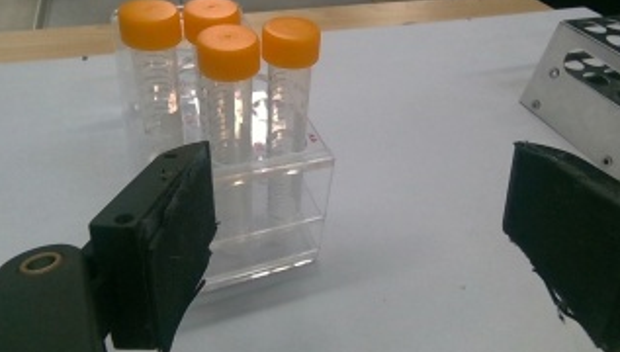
In the depth comparison of point column 112, row 0 and point column 12, row 270, the closer one is point column 12, row 270.
The estimated depth of point column 143, row 51 from the camera is 148 mm.
The distance between the lens and point column 599, row 210 is 73 mm.
The camera sees point column 310, row 155 at a depth of 176 mm.
Point column 173, row 6 lies at roughly 150 mm from the camera.
distance from point column 310, row 155 to point column 12, row 270 is roughly 124 mm
Between point column 599, row 210 and point column 566, row 202, the distance is 8 mm.
